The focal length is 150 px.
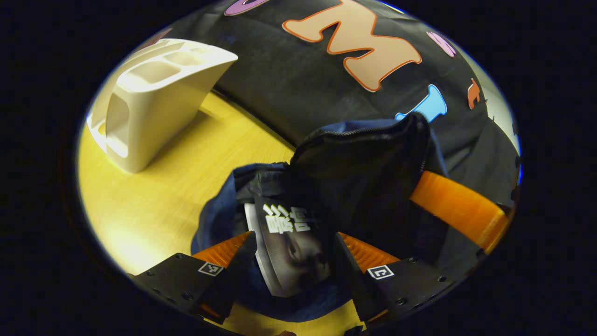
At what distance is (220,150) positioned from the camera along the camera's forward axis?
0.865 ft

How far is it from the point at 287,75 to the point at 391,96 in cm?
31.6

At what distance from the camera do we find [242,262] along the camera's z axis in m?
0.09

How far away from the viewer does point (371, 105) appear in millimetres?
374

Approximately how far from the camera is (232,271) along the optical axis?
0.07m

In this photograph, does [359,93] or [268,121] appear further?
[268,121]

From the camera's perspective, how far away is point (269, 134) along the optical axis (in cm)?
43.4

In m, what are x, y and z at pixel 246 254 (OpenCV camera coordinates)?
(-0.044, 0.080, 0.101)

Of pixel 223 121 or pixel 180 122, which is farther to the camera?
pixel 223 121

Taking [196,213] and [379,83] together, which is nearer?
[196,213]

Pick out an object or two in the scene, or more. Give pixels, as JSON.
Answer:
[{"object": "bookshelf", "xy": [149, 107]}, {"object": "dark-covered book", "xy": [291, 252]}]

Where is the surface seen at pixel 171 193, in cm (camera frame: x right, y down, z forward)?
(-17.4, 3.6, 14.7)

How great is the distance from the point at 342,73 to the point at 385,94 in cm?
15.3

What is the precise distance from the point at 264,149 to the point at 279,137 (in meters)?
0.11

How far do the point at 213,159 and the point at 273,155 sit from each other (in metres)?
0.17

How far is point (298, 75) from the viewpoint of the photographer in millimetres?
311

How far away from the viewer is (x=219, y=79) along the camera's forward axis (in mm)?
325

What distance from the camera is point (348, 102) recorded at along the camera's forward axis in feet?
1.22
